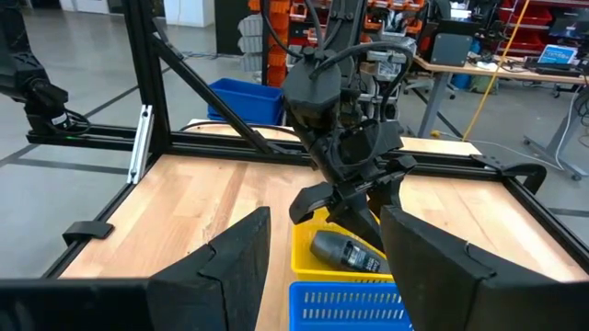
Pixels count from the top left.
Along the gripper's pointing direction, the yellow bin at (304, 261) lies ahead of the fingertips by 22 centimeters.
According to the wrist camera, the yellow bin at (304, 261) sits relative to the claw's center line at 20 centimeters down.
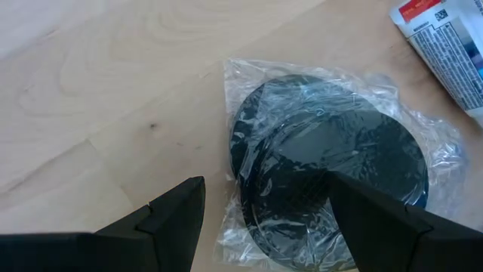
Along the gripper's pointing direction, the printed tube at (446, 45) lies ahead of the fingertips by 6 centimeters.
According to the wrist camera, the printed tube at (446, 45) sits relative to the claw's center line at 6 centimeters up.
